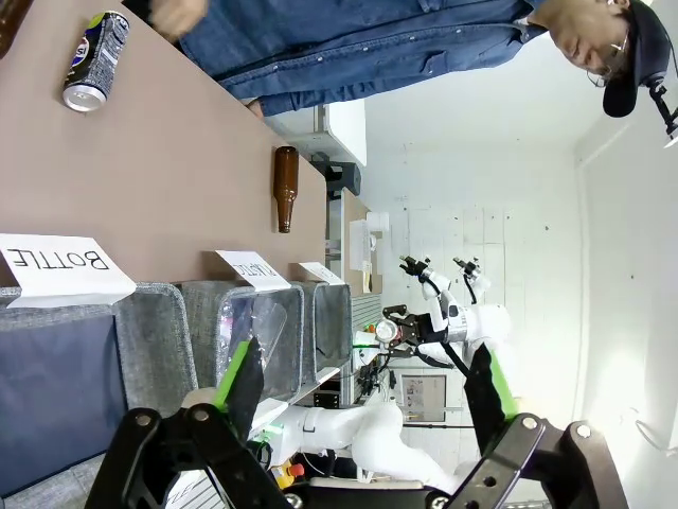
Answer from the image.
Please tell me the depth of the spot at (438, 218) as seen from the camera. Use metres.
Approximately 3.569 metres.
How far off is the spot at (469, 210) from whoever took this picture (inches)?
It's 136.1 inches away.
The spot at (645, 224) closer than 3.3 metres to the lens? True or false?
true
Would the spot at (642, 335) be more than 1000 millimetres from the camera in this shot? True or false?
true
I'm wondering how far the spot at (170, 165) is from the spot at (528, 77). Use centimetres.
Around 255.0 centimetres, point to point.
